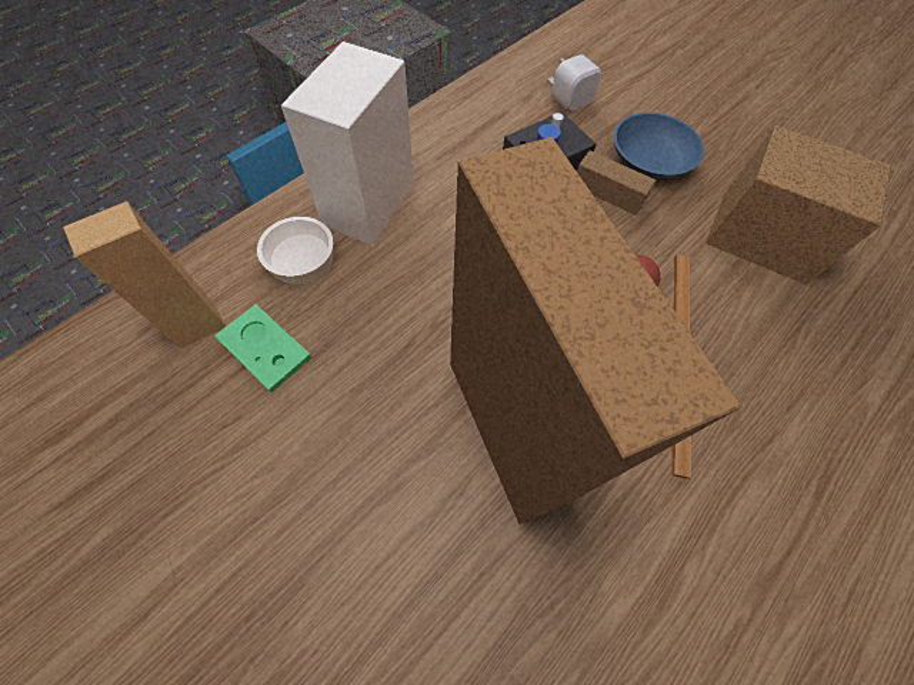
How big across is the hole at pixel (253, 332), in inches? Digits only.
0.8

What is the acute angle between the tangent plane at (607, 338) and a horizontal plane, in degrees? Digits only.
0

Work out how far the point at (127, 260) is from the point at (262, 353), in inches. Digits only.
4.4

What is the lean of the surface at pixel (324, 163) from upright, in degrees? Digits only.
0

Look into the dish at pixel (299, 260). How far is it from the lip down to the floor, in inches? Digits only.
0.6

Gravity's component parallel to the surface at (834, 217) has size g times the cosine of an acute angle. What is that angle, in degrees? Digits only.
1

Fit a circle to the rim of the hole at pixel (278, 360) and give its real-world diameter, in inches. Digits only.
0.4

